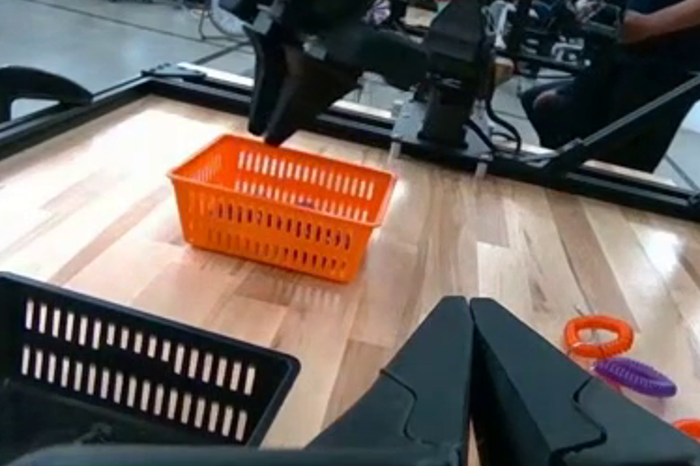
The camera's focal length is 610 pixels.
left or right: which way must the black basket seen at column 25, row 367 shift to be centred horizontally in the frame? right
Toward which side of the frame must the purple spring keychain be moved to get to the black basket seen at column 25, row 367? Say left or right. left
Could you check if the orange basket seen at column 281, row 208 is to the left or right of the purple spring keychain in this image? left
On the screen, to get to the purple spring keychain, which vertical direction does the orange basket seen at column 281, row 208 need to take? down
